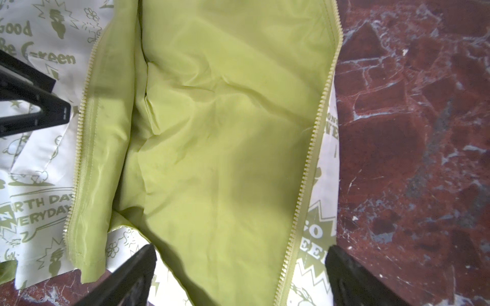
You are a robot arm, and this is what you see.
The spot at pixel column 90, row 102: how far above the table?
39 mm
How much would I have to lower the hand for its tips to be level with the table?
79 mm
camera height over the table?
178 mm
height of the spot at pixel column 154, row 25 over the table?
24 mm
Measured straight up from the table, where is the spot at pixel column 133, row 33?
24 mm
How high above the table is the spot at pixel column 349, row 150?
0 mm
